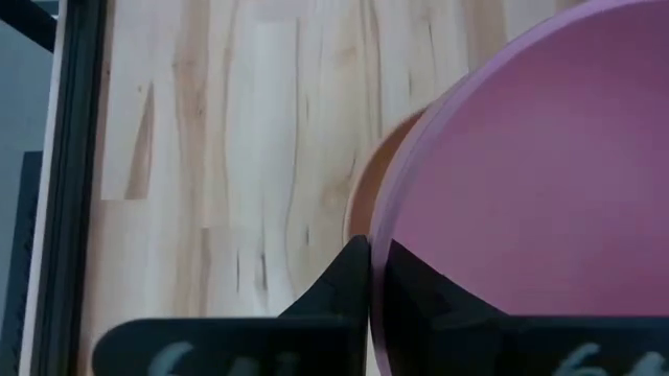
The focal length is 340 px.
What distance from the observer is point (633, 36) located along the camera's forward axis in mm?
101

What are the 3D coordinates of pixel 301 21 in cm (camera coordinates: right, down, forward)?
(-3.2, -15.3, 30.2)

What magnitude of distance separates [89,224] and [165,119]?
0.107 meters

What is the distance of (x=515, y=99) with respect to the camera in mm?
108

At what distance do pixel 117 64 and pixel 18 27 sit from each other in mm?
115

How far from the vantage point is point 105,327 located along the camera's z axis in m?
0.266

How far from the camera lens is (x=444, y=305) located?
62 millimetres

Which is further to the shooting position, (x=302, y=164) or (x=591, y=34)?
(x=302, y=164)

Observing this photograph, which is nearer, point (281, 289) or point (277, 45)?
point (281, 289)

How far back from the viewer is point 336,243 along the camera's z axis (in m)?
0.272

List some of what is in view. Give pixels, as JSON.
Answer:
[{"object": "orange bowl", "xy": [365, 188]}]

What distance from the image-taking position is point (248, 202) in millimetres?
279

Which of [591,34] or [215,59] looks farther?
[215,59]

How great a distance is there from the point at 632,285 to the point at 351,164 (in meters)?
0.192

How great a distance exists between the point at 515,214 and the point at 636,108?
0.174 ft

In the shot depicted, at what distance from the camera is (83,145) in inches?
11.08

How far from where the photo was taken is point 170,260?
27.3 cm

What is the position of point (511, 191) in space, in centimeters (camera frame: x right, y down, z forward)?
(6.2, 0.0, 12.1)
